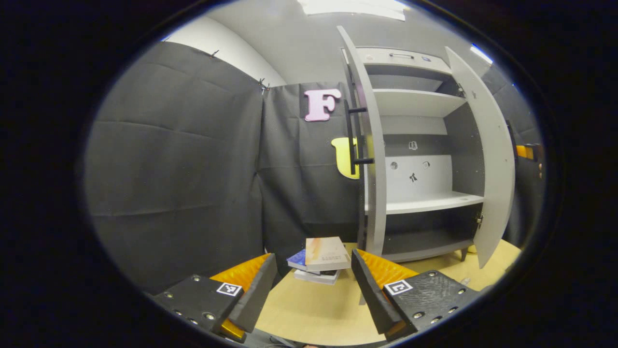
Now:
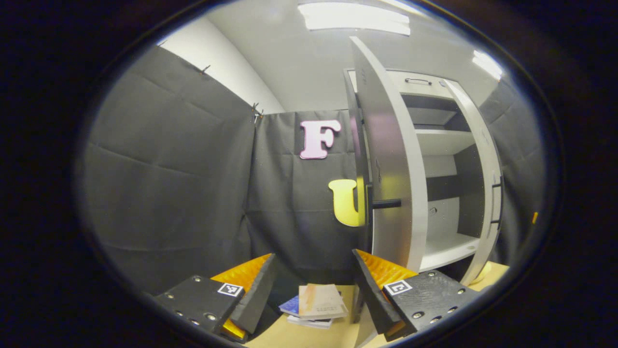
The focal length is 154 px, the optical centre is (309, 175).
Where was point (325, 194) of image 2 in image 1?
[329, 150]
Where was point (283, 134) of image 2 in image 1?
[289, 101]
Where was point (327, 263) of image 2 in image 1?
[332, 215]
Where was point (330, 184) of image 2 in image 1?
[333, 142]
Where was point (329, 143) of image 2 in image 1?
[331, 108]
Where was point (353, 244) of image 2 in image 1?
[354, 194]
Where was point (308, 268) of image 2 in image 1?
[314, 223]
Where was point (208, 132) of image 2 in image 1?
[221, 102]
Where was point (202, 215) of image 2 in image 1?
[219, 173]
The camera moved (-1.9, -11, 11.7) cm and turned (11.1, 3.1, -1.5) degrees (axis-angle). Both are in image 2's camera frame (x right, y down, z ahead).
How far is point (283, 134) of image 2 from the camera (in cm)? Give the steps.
Same point in image 1: (289, 101)
Lens distortion: too large to triangulate
Estimated depth ≈ 110.7 cm
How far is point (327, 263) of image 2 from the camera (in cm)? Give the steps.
Same point in image 1: (332, 215)
Lens distortion: too large to triangulate
Estimated depth ≈ 77.0 cm
